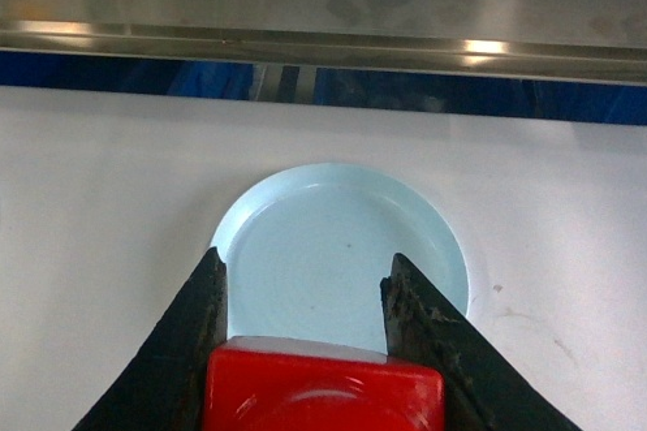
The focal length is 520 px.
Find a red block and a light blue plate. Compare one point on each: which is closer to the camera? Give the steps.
Red block: pixel (280, 392), depth: about 6.9 cm
Light blue plate: pixel (309, 241), depth: about 40.2 cm
Comparison: 6.9 < 40.2
Closer to the camera: red block
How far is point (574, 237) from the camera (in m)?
0.399
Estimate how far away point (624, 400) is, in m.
0.321
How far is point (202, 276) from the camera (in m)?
0.086
